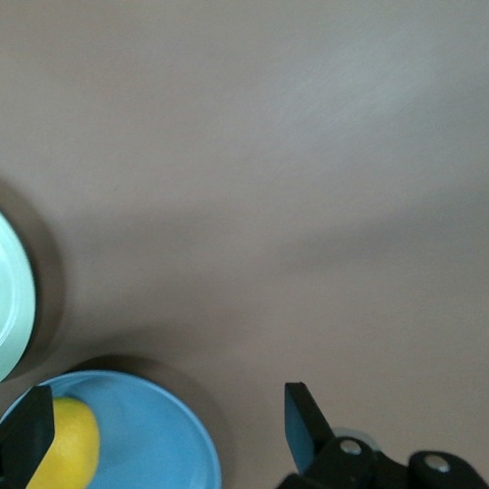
### Which way and how far, horizontally and vertically, to line the fingers up with the lemon at [67, 466]? Use a full sentence.
You point straight at the lemon at [67, 466] after moving 8cm to the left and 12cm down.

### Would a 7cm advance of the TCP along its approach vector fall short of the blue plate at [156, 445]? True or false?
true

### Check the wrist cam and decide if the hand goes up or down to aim at the blue plate at [156, 445]. Use a full sentence.
In image space, the end effector points at the blue plate at [156, 445] after moving down.

### how far ahead of the gripper tips is the lemon at [67, 466] along its axis
Use a full sentence.
Moving straight along its axis, the tool tip reaches the level of the lemon at [67, 466] after 12cm.

### For the next grasp on the blue plate at [156, 445], shift left or shift right? Use a full sentence.
With the gripper as reference, the blue plate at [156, 445] sits to the left.

